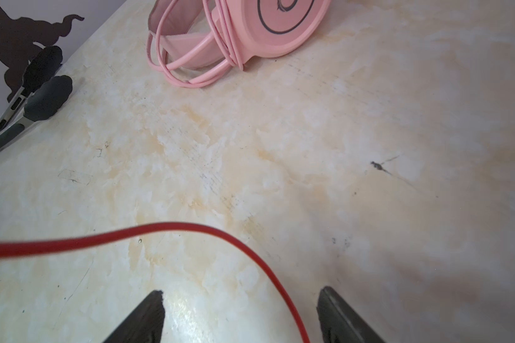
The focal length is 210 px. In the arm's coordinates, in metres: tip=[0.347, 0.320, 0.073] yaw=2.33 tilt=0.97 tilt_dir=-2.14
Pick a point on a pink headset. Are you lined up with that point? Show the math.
Pink headset: pixel (256, 28)
Where the gripper would land if lowered vertically: (266, 296)
Offset right in the picture: about 0.016 m, ignoring height (the point only appears left of the landing spot because of the viewpoint)
Offset up in the picture: about 0.191 m
Picture right, in the arm's axes = (cos(yaw), sin(yaw)) = (cos(2.33), sin(2.33)) = (-0.688, 0.725)
Picture up, in the arm's axes = (-sin(yaw), cos(yaw)) = (-0.725, -0.688)
Move = offset right * picture right + offset up * picture up = 0.016 * (-0.688, 0.725) + 0.191 * (-0.725, -0.688) = (-0.149, -0.120) m
Target = tip + move = (0.347, 0.320) + (-0.149, -0.120) = (0.198, 0.200) m
Distance to move = sqrt((-0.149)^2 + (-0.120)^2) = 0.191 m
Lined up (within 0.02 m)? 0.191 >= 0.02, so no
